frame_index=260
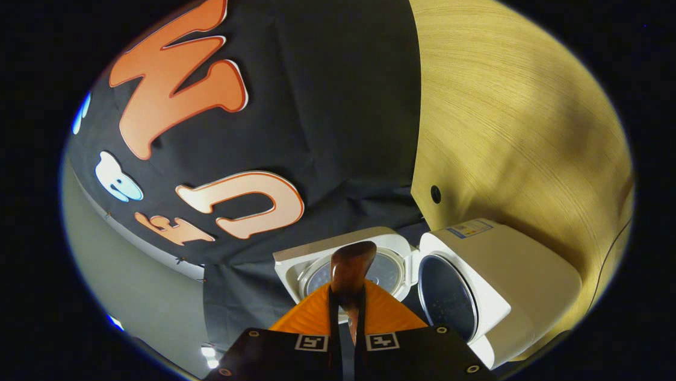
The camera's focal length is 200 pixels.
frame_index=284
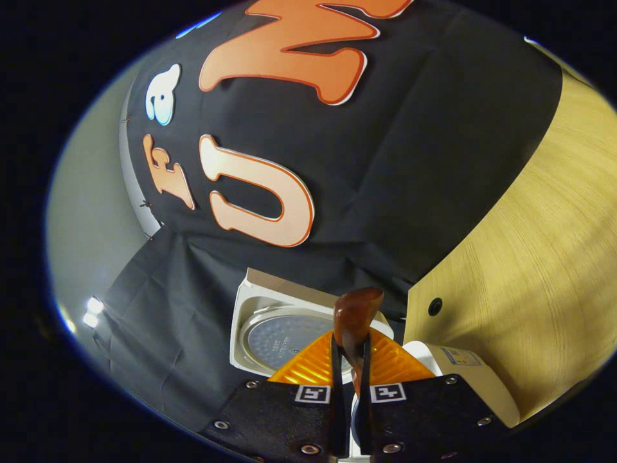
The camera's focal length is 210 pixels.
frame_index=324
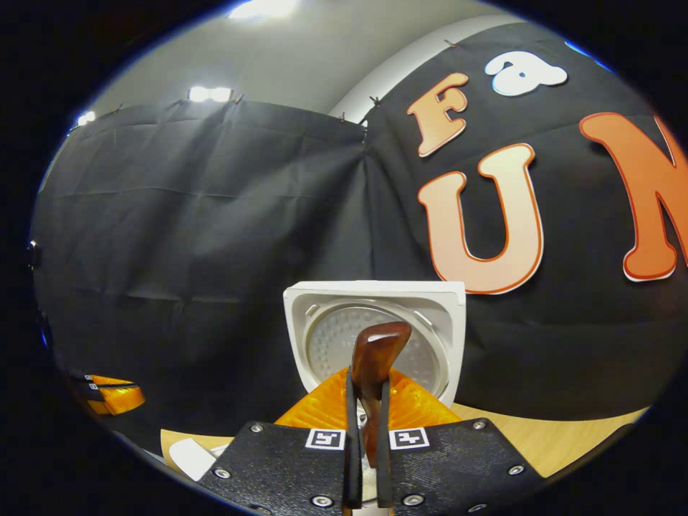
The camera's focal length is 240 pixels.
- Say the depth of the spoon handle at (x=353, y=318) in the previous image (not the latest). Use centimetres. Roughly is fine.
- Roughly 10 centimetres.
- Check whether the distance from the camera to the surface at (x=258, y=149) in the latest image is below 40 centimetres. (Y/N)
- N
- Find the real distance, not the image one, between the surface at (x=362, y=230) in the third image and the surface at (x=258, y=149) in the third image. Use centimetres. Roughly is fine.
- Just about 59 centimetres.
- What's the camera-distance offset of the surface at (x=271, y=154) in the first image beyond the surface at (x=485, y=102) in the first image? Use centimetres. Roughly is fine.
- Looks like 17 centimetres.
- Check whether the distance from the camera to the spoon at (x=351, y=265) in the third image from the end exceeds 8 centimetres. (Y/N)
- Y
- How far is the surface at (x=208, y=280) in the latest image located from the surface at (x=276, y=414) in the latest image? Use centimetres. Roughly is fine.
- About 63 centimetres, straight-line.
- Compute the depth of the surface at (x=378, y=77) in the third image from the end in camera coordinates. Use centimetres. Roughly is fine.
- Approximately 31 centimetres.
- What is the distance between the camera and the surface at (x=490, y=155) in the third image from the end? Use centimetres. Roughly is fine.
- The camera is 27 centimetres from the surface at (x=490, y=155) in the third image from the end.
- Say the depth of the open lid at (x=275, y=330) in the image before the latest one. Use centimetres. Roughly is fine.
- Roughly 22 centimetres from the viewpoint.
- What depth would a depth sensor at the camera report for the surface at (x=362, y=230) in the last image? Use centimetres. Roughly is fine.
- I'd estimate 89 centimetres.
